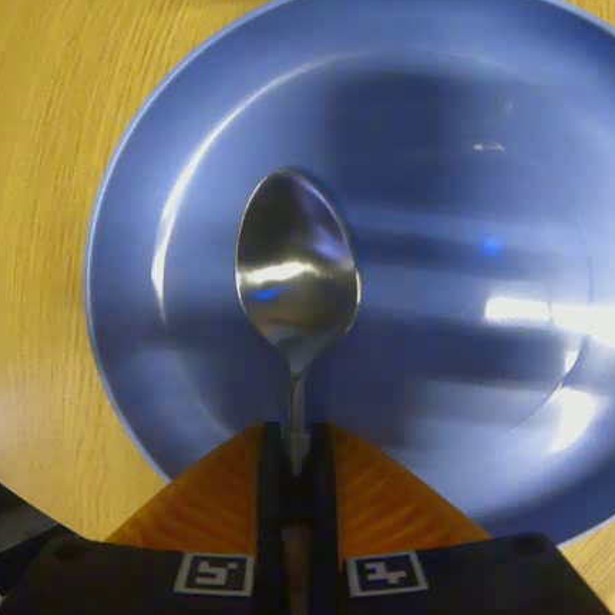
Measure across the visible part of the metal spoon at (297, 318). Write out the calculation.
True size ≈ 3.4 cm
Opposite edges: (258, 330), (359, 300)
Size in pixels = √((359 − 258)² + (330 − 300)²) = 105 px
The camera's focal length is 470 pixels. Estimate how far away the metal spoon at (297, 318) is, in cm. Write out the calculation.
Distance from the camera = focal length × true size ÷ size in pixels = 470 × 3.4 ÷ 105 = 15.2 cm
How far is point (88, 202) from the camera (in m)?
0.19
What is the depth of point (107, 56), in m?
0.19
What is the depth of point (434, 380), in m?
0.13
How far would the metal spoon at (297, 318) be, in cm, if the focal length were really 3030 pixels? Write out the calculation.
Distance from the camera = focal length × true size ÷ size in pixels = 3030 × 3.4 ÷ 105 = 98.1 cm
